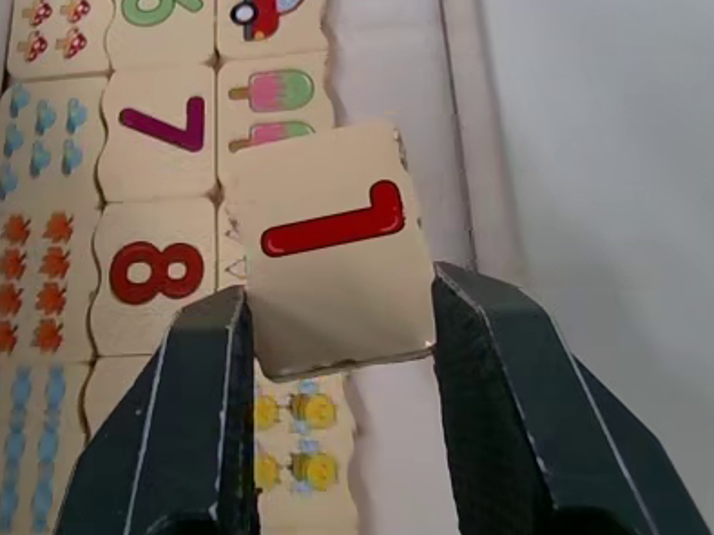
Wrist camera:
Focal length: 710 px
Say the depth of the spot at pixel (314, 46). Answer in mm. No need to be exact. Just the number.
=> 185
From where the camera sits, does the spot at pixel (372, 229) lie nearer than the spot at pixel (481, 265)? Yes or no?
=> yes
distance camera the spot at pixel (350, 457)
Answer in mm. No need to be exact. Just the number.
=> 153
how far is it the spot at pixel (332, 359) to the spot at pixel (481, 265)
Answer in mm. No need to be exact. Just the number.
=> 74
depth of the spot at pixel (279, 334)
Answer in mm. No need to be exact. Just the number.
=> 102
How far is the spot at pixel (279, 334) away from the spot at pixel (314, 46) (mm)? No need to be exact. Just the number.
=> 106
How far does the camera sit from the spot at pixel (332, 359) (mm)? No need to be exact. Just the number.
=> 102
